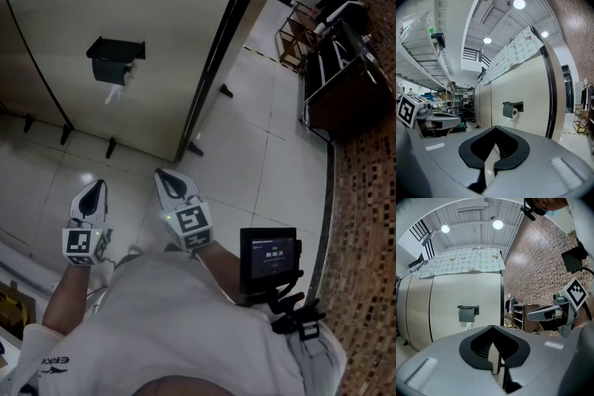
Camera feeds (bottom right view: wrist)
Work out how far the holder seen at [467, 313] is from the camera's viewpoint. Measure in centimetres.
It's roughly 43.5cm from the lens.
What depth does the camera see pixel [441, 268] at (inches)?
The depth is 21.6in.
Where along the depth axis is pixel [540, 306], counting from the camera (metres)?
Roughly 1.626m from the viewpoint.
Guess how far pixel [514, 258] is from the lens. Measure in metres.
Depth: 3.447m.
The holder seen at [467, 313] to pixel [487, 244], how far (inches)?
Somewhere around 235.7in.
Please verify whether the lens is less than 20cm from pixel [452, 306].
No.
